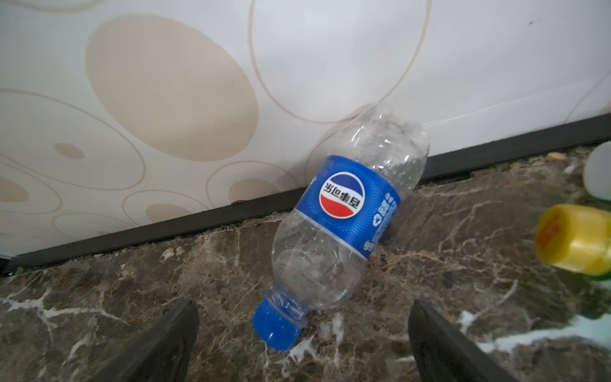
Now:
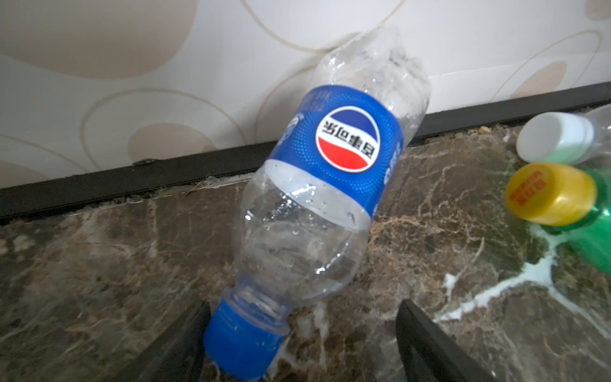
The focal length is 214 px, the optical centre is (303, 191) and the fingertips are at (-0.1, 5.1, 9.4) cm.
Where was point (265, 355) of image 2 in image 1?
[287, 336]
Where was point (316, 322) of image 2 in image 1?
[334, 329]
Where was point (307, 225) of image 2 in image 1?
[312, 253]
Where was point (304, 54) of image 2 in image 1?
[331, 125]
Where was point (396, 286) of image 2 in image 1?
[407, 313]
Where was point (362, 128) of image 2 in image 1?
[351, 187]
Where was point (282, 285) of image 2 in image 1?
[300, 293]
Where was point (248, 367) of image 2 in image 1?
[277, 342]
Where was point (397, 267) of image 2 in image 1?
[410, 297]
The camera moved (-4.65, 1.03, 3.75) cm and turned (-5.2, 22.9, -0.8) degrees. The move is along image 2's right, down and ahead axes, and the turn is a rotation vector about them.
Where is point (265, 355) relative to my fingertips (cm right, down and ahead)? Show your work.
Same point in image 1: (287, 336)
Lens distortion: small
With the camera's turn undone = (287, 336) rotated by (5.2, -22.9, 0.8) degrees = (195, 323)
Parallax in x = 195 - 265 = -70 px
Pixels from centre = 195 - 303 = -108 px
Depth = (focal length × move right - pixels from centre × move ahead) / parallax = (214 × (-4.65) - (-108) × 3.75) / (-70) = (-995.1 - (-405)) / (-70) = -590.1 / (-70) = 8.4 cm
Right of the camera ≈ -1.5 cm
Down from the camera ≈ 6.1 cm
From the fingertips = (right, down, depth) - fingertips = (-1.5, 6.1, 8.4) - (-0.1, 5.1, 9.4) = (-1.4, 1.0, -1.0) cm
Between the fingers? yes
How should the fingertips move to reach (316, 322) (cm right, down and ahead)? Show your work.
Same point in image 1: (334, 329)
Lens distortion: small
With the camera's turn undone = (334, 329) rotated by (5.2, -22.9, 0.8) degrees = (246, 306)
Parallax in x = 246 - 316 = -70 px
Pixels from centre = 246 - 303 = -57 px
Depth = (focal length × move right - pixels from centre × move ahead) / parallax = (214 × (-4.65) - (-57) × 3.75) / (-70) = (-995.1 - (-213.75)) / (-70) = -781.35 / (-70) = 11.2 cm
Right of the camera ≈ 0.7 cm
Down from the camera ≈ 6.4 cm
From the fingertips = (right, down, depth) - fingertips = (0.7, 6.4, 11.2) - (-0.1, 5.1, 9.4) = (0.8, 1.3, 1.8) cm
Between the fingers? no
